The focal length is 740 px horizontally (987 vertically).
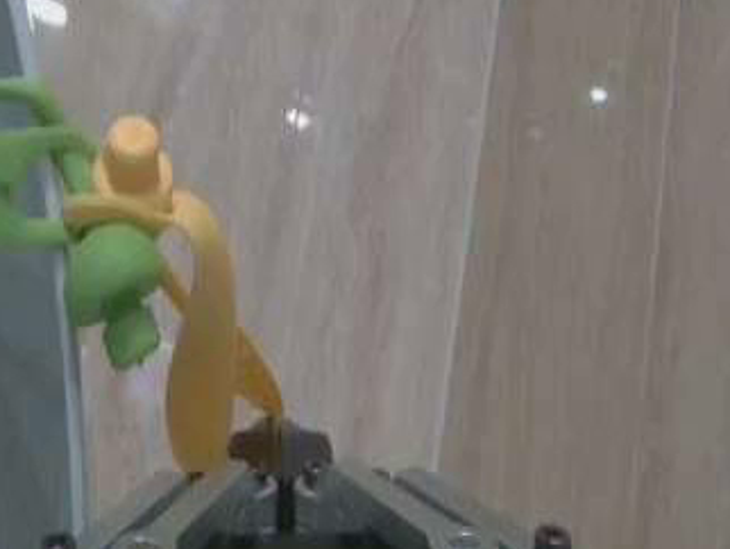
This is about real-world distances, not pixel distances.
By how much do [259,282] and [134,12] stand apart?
22.1 centimetres

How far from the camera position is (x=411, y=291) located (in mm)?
712

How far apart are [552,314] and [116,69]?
0.411m

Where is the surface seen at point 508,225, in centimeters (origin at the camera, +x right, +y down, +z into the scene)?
(13.0, -3.5, 71.5)

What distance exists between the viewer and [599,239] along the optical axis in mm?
606

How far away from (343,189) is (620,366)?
269mm

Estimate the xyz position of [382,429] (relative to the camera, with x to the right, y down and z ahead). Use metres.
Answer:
(0.012, 0.106, 0.687)

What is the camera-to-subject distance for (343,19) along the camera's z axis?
720 millimetres

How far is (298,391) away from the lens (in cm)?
65.8

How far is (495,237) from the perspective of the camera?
719 mm

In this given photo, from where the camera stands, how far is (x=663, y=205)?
551mm

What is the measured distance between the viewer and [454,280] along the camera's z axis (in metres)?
0.727

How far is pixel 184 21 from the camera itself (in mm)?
667

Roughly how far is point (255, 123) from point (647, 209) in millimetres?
331

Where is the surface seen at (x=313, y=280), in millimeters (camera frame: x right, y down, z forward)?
(-49, 4, 681)

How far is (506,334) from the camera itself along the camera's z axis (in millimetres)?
675

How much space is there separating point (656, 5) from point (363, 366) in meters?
0.325

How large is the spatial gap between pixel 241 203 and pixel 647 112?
33.2 centimetres
